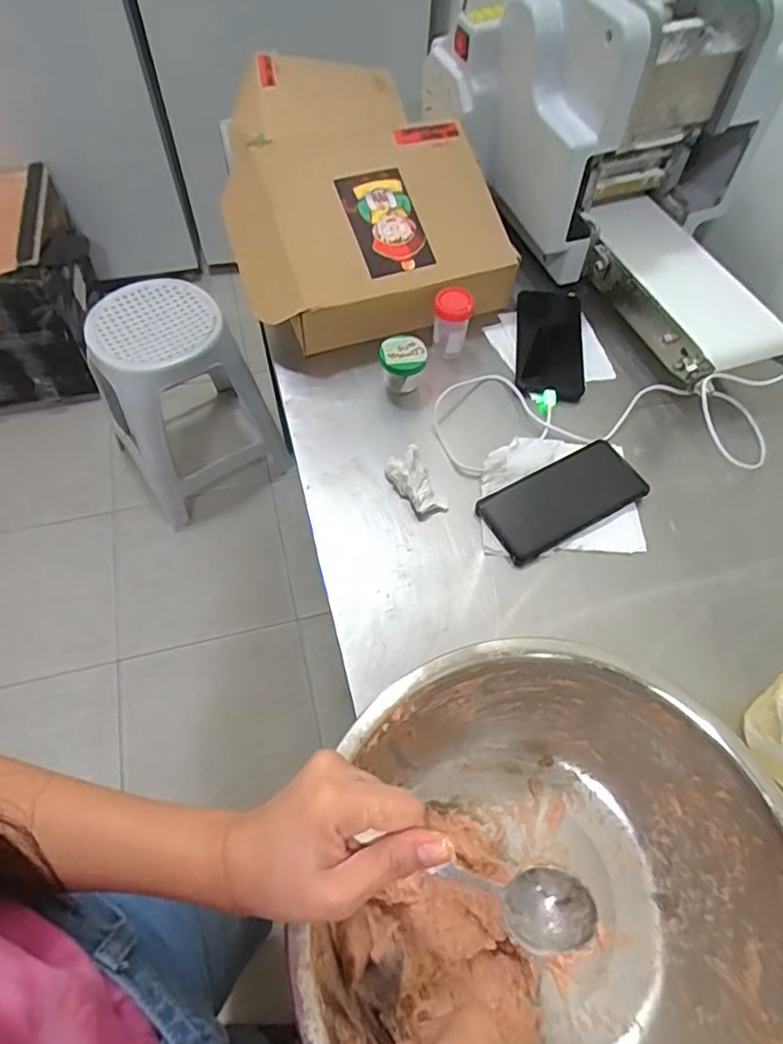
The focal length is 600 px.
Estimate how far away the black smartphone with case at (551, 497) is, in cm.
59.9
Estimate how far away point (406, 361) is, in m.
0.632
